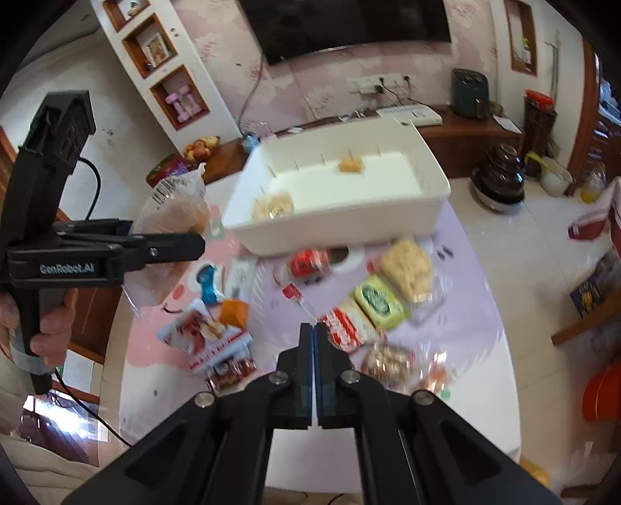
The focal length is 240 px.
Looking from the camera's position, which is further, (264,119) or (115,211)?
(115,211)

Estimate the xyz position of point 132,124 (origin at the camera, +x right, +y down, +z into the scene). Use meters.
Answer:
(-2.022, -1.605, 1.727)

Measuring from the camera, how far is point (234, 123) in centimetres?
122.1

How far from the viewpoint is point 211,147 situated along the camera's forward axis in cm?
116.2

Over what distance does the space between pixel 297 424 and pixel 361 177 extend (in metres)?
0.422

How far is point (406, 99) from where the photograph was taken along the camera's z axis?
112.2cm

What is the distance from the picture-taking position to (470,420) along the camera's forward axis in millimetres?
172

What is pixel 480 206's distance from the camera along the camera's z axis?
105.7cm

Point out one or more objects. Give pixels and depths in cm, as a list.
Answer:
- counter (482, 395): 18.2 cm

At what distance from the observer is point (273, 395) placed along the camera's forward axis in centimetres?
7.3

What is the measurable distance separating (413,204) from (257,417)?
0.859 ft

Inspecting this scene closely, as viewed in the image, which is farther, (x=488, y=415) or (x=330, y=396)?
(x=488, y=415)

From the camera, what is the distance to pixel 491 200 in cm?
96.1

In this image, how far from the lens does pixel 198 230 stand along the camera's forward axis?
14.9 cm

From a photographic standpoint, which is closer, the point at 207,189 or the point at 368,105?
the point at 207,189

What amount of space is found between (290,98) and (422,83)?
32.88 inches

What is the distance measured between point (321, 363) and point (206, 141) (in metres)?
1.445

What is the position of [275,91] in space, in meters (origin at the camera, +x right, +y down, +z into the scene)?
(-0.218, -1.059, 1.132)
